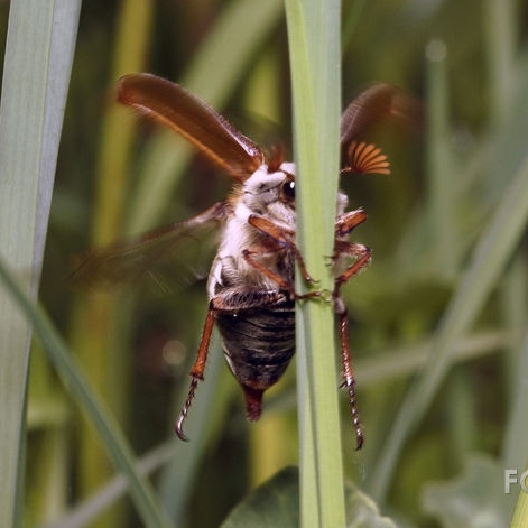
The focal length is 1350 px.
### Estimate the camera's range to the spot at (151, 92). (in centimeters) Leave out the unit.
11.0

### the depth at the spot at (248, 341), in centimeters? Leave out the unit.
12.8

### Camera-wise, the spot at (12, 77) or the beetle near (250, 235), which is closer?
spot at (12, 77)

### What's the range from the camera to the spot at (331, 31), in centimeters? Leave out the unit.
10.4

